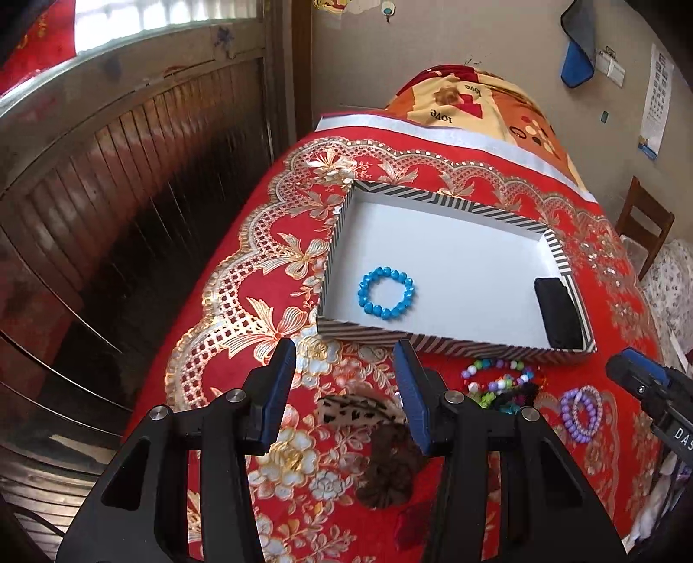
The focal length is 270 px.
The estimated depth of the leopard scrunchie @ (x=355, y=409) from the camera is 0.184 m.
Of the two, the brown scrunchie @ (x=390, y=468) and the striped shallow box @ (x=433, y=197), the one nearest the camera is the brown scrunchie.
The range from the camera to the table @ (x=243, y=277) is 0.291 m.
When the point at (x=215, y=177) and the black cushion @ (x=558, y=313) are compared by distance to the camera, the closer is the black cushion @ (x=558, y=313).
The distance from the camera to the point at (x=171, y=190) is 0.340 m.
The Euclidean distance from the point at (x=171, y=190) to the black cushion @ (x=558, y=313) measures 0.567 m.
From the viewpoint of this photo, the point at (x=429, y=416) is 0.073 m away.
